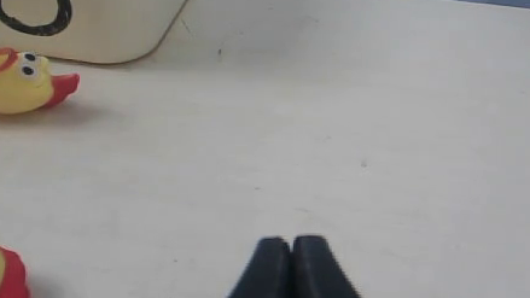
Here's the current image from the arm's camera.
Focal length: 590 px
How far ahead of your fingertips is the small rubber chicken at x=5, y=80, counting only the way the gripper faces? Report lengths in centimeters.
Roughly 28.0cm.

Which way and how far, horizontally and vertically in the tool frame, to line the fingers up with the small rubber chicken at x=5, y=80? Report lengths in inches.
Go 7.3in to the left and 1.6in down.

